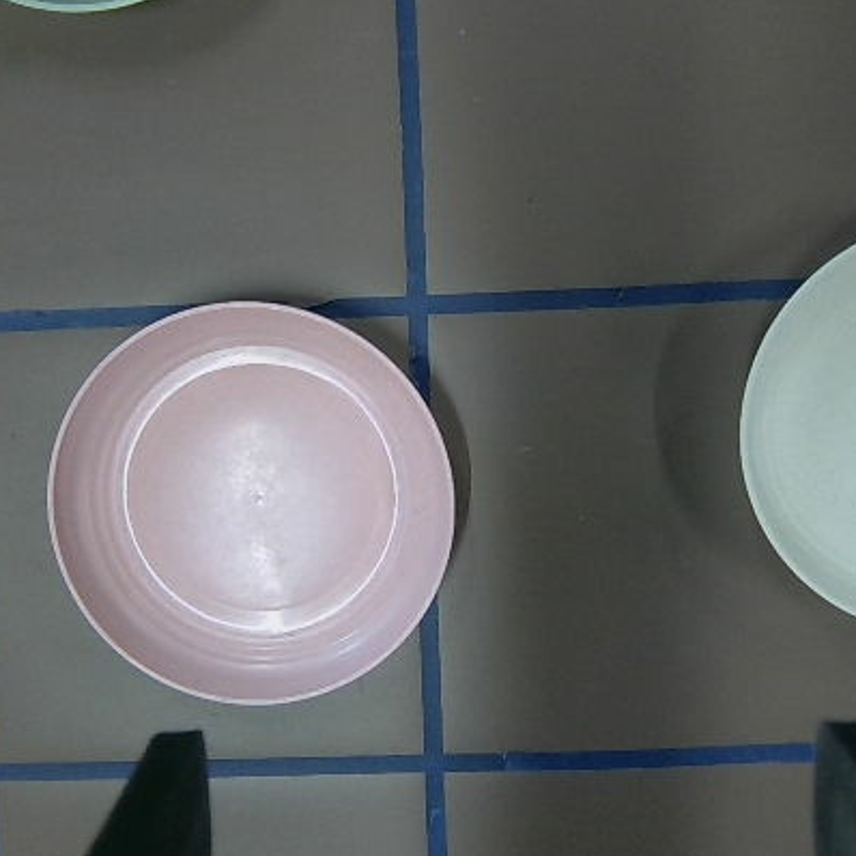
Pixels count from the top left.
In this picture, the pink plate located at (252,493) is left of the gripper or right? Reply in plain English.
To bring the tool in line with the pink plate, nudge it left.
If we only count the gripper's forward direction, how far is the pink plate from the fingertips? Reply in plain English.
Looking down the gripper's axis, the fingertips are behind the pink plate by 13.8 inches.
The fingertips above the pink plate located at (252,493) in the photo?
No.
